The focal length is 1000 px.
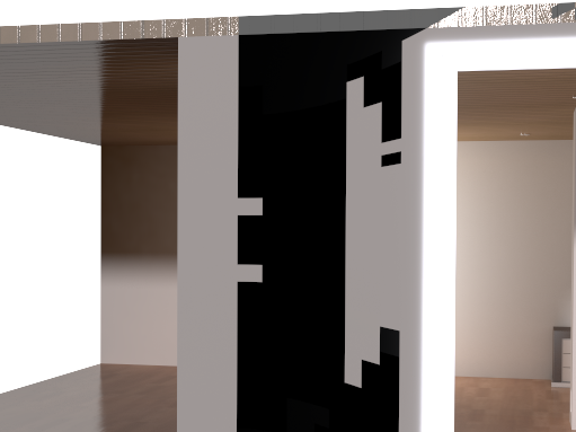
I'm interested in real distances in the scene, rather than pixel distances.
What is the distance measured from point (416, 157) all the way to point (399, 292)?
0.71 metres

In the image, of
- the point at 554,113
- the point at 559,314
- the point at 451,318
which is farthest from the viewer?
the point at 559,314

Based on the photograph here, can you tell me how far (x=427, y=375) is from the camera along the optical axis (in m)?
5.15

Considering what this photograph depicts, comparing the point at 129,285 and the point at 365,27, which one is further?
the point at 129,285

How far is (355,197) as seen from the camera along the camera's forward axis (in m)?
5.26

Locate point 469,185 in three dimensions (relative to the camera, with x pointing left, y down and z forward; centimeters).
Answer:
(-208, -35, 1142)

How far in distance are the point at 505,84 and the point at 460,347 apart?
16.4 feet

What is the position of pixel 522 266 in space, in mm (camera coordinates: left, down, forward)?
(-2661, 575, 11270)

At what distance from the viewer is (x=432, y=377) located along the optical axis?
5.15m

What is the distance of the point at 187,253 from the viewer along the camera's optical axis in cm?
548

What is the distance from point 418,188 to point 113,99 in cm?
370

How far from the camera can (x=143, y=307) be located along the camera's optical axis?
485 inches

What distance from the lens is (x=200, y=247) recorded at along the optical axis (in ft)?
17.9

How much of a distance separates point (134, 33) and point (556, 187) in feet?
22.5

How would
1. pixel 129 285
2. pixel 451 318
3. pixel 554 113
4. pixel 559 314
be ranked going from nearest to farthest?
pixel 451 318, pixel 554 113, pixel 559 314, pixel 129 285

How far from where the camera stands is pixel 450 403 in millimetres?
5153

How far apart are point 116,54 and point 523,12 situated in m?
2.43

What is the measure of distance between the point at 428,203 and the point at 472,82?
2.15 meters

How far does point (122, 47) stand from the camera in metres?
5.85

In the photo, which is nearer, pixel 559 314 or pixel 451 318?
pixel 451 318

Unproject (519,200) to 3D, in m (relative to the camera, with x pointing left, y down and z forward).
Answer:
(-2.62, -0.18, 11.29)

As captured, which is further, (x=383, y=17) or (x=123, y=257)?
(x=123, y=257)

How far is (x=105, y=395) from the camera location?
1000cm
